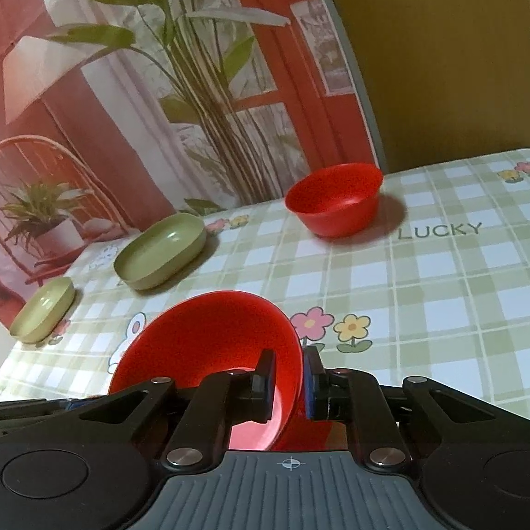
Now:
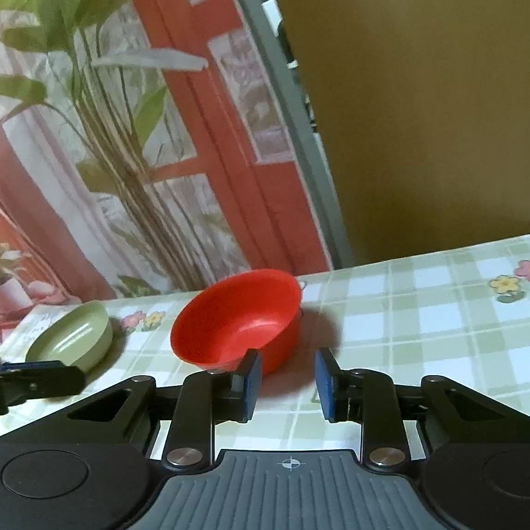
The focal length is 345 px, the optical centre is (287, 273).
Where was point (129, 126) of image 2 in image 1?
[219, 65]
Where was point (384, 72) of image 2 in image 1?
[416, 34]
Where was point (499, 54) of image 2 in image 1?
[495, 24]
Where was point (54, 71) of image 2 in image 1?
[145, 20]
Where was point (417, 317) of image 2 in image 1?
[454, 192]
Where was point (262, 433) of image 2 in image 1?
[370, 261]
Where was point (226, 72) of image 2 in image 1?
[304, 28]
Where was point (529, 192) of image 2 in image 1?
[520, 120]
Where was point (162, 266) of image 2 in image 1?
[232, 185]
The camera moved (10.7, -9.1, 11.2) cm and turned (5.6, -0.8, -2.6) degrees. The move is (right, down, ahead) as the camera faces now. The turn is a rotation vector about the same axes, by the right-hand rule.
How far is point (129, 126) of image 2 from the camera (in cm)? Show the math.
In image 1: (219, 65)
Lens distortion: too large to triangulate
Depth ≈ 35.5 cm
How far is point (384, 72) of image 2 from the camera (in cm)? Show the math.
In image 1: (416, 34)
Lens distortion: too large to triangulate
Depth ≈ 30.0 cm
